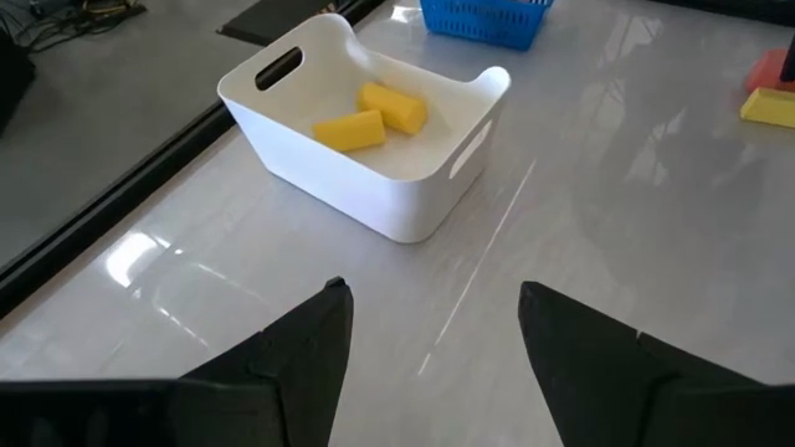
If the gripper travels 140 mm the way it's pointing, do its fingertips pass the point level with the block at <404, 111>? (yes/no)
No
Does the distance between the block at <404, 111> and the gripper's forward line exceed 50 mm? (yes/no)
No
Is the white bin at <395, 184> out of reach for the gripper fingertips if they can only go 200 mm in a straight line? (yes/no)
No
